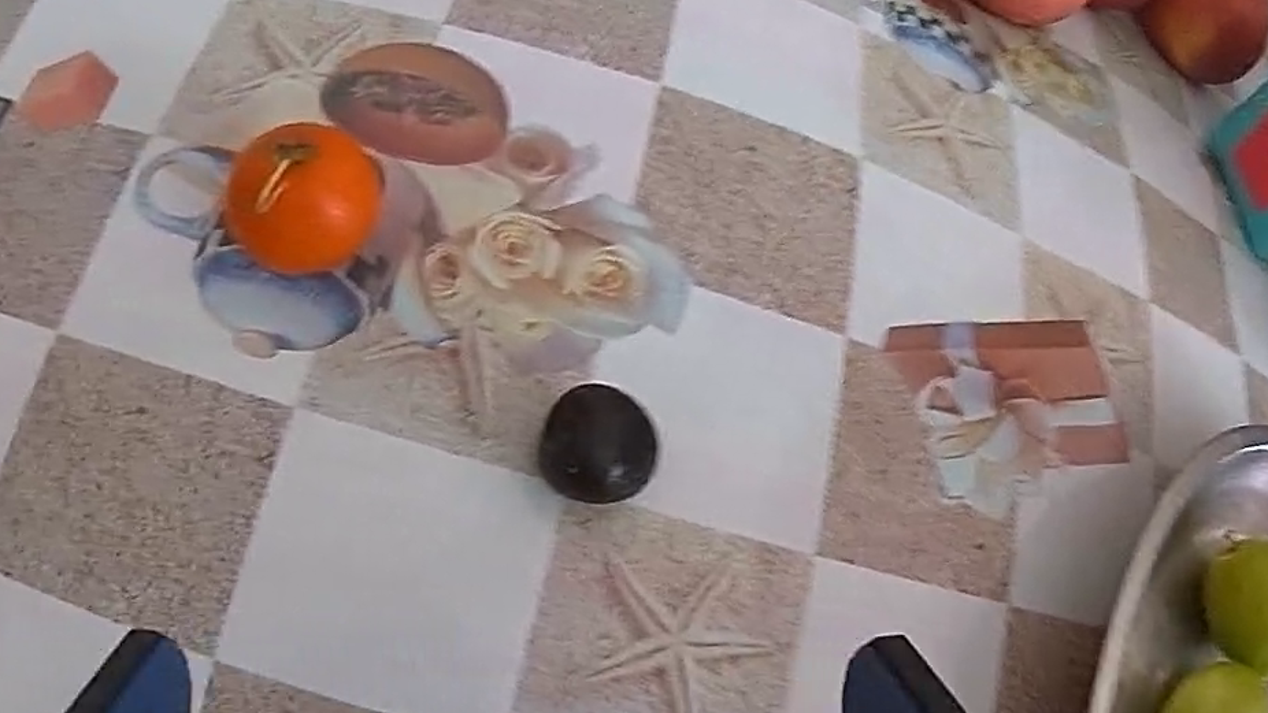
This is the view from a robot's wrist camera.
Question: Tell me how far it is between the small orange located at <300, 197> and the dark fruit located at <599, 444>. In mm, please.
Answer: around 84 millimeters

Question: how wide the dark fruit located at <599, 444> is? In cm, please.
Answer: around 2.6 centimeters

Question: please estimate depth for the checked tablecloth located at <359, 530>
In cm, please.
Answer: around 18.6 centimeters

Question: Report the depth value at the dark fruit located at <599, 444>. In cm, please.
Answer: around 18.0 centimeters

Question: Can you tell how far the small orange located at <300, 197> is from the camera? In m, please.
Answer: around 0.177 meters

